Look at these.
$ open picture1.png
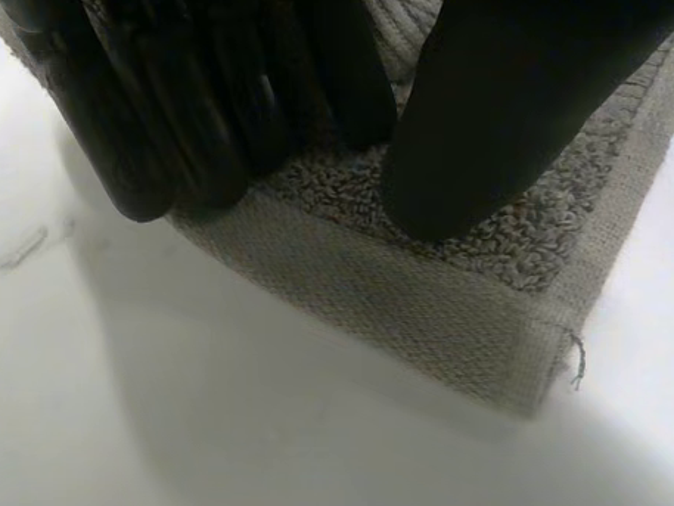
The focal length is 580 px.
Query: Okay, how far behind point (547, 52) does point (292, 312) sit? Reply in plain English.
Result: Depth-wise, point (292, 312) exceeds point (547, 52) by 51 mm.
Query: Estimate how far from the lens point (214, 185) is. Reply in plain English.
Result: Measured from the camera, point (214, 185) is 129 mm away.
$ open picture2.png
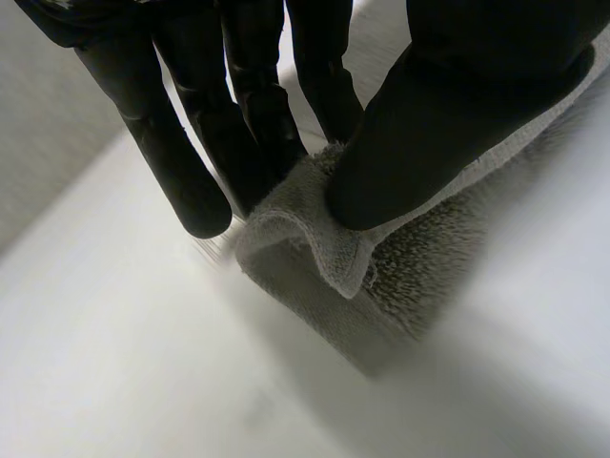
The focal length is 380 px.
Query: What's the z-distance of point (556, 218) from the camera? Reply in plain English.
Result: Point (556, 218) lies at roughly 158 mm from the camera.
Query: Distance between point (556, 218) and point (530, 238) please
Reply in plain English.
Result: The direct distance between point (556, 218) and point (530, 238) works out to 13 mm.
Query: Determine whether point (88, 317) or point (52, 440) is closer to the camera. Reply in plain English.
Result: Depth-wise, of point (88, 317) and point (52, 440), the nearer is point (52, 440).
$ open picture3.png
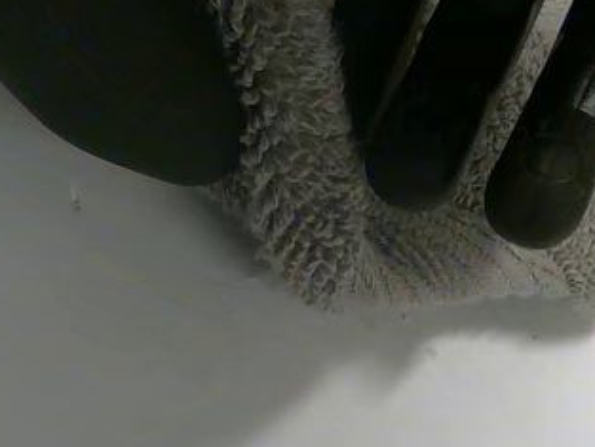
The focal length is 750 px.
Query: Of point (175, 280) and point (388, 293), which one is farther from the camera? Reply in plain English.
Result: Between point (175, 280) and point (388, 293), the one that lies farther from the camera is point (388, 293).
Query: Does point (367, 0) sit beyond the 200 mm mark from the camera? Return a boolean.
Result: False
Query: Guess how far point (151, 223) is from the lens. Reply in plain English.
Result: The estimated depth of point (151, 223) from the camera is 130 mm.
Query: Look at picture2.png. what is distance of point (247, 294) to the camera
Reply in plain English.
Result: The depth at point (247, 294) is 236 mm.
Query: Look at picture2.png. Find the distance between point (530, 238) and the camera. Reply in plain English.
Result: The camera is separated from point (530, 238) by 160 mm.
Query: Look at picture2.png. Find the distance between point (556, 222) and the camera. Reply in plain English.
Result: Point (556, 222) sits 157 mm from the camera.
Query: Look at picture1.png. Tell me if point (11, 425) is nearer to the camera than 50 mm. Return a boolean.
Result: False
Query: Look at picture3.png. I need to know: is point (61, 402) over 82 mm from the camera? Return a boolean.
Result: True
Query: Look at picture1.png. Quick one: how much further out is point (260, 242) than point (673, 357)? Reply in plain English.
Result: Measured from the camera, point (260, 242) sits behind point (673, 357) by 24 mm.
